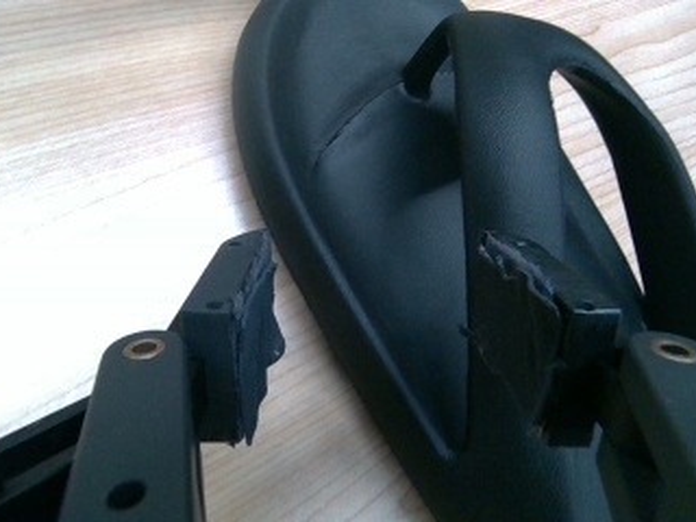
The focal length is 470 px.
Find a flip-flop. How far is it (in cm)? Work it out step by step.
Pixel: (403, 157)
Edge pixels: (320, 322), (664, 134)
Apparent size = √((664 - 320)² + (322 - 134)²) = 392 px
Real size ≈ 12.9 cm
Depth = focal length · real size / apparent size = 470 · 12.9 / 392 = 15.5 cm
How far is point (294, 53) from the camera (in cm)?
16.2
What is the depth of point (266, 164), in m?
0.15
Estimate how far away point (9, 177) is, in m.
0.14
